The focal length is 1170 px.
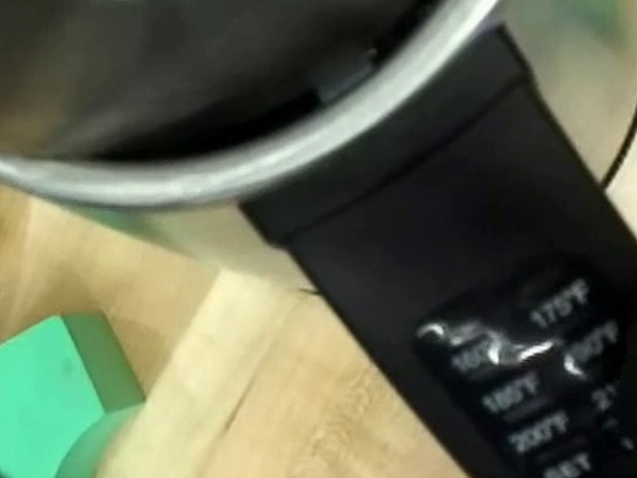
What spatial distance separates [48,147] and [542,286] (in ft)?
0.225

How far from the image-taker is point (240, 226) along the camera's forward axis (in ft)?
0.568

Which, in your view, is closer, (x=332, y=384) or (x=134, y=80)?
(x=134, y=80)

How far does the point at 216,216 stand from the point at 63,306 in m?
0.245

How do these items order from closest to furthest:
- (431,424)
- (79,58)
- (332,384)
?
(79,58) → (431,424) → (332,384)

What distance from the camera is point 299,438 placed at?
0.380 meters

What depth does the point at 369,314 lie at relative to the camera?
16.6cm

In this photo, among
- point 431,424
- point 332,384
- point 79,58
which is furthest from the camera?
point 332,384

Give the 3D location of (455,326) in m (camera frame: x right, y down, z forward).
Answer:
(0.018, 0.012, 0.166)

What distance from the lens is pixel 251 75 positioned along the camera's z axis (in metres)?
0.153

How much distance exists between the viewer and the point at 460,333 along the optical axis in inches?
6.53

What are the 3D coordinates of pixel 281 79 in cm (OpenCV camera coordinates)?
(-0.5, -2.1, 15.4)

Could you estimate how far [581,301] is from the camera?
0.542ft

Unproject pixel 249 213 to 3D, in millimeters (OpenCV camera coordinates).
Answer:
(-10, -4, 163)

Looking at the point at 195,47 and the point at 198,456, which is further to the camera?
the point at 198,456

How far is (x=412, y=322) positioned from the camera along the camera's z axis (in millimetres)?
167

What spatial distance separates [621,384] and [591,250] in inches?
0.75

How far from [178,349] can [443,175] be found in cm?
24.1

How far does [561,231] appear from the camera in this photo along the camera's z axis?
165 mm

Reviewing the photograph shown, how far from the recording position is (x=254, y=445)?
0.383 m

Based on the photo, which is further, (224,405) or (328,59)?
(224,405)
